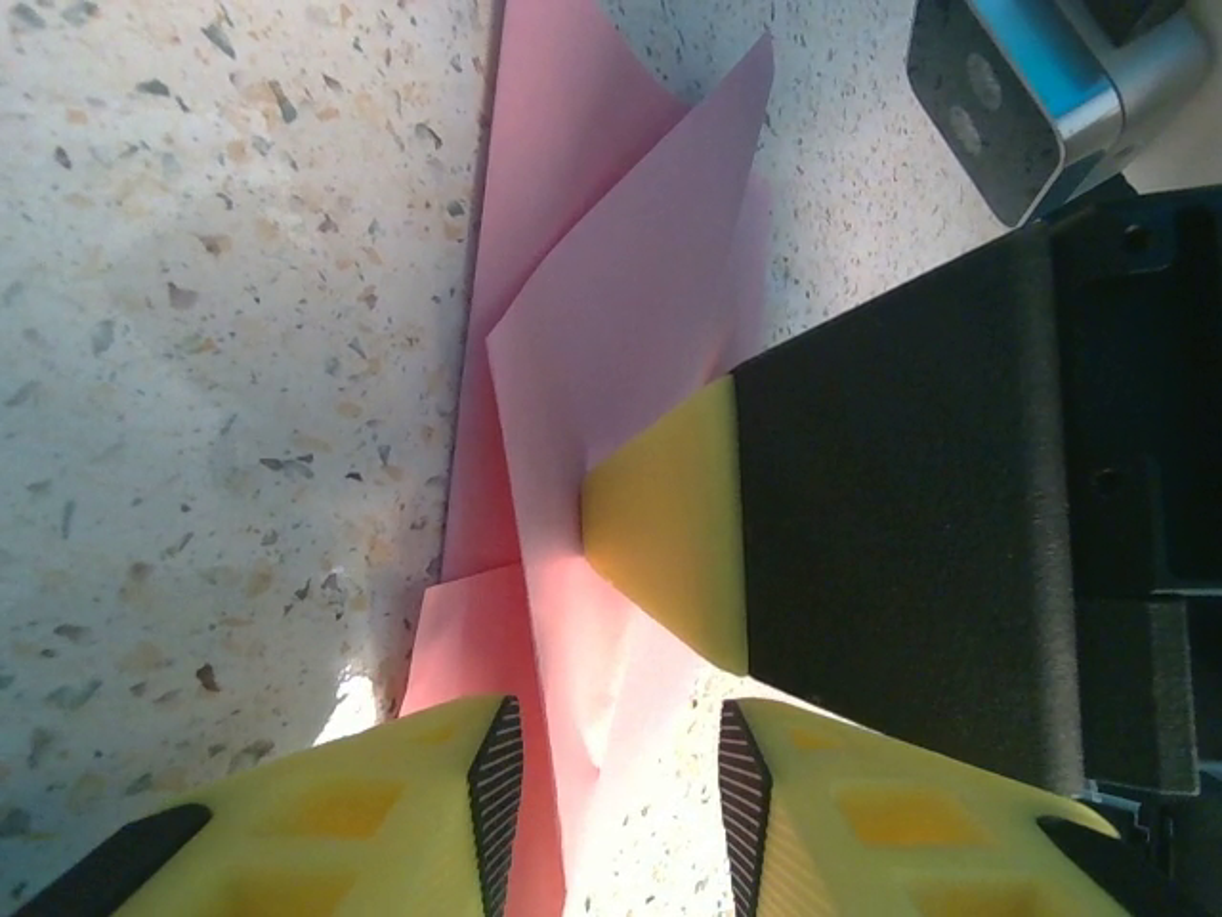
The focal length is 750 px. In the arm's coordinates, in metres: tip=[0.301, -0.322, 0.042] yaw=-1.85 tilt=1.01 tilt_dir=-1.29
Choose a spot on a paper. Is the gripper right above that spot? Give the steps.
Paper: pixel (617, 297)
Spot straight below the gripper: (454, 683)
Gap right in the picture: about 0.039 m
Gap up in the picture: about 0.064 m
Picture right, in the arm's axes = (cos(yaw), sin(yaw)) = (cos(-1.85), sin(-1.85)) = (-0.276, -0.961)
Picture up, in the arm's axes = (-sin(yaw), cos(yaw)) = (0.961, -0.276)
Move = gap right * picture right + gap up * picture up = 0.039 * (-0.276, -0.961) + 0.064 * (0.961, -0.276) = (0.051, -0.055) m
New position = tip + move = (0.301, -0.322) + (0.051, -0.055) = (0.352, -0.377) m
Distance to move = sqrt(0.051^2 + (-0.055)^2) = 0.075 m
Lined up (within 0.02 m)? 0.075 >= 0.02, so no
